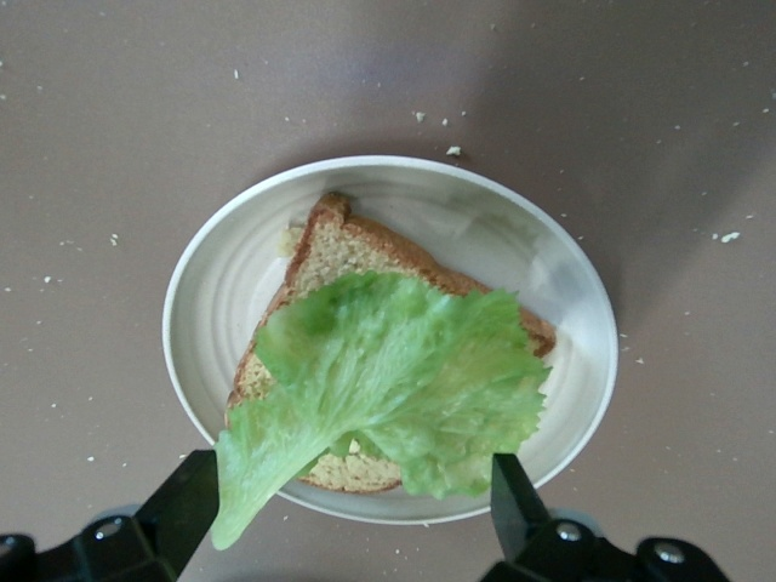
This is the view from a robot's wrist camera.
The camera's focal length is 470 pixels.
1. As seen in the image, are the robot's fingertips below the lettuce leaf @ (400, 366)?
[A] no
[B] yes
[B] yes
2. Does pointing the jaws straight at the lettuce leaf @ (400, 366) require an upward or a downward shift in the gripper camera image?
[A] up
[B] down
[A] up
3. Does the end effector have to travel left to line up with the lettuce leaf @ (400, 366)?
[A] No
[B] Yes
[A] No
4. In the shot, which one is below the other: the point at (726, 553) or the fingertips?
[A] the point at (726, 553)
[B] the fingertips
[A] the point at (726, 553)
